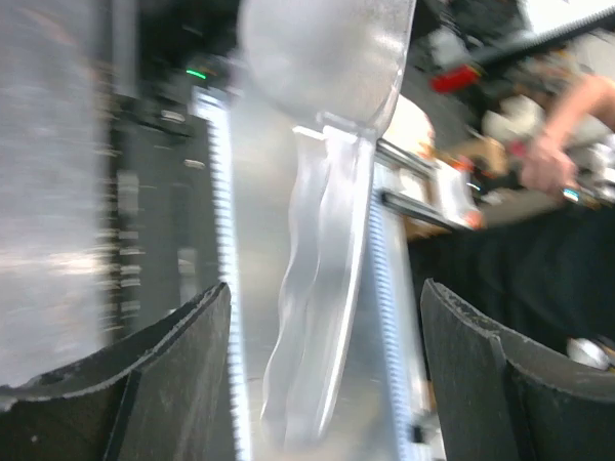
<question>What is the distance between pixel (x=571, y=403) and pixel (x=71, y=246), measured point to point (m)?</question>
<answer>0.393 m.</answer>
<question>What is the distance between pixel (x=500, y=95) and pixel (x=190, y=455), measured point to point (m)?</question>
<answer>4.153 m.</answer>
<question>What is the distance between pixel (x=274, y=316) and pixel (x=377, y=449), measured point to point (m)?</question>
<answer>0.294 m.</answer>
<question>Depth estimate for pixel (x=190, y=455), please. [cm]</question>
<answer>10.3 cm.</answer>
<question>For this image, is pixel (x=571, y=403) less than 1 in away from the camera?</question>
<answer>No.</answer>
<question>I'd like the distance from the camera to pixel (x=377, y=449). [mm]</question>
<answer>660 mm.</answer>
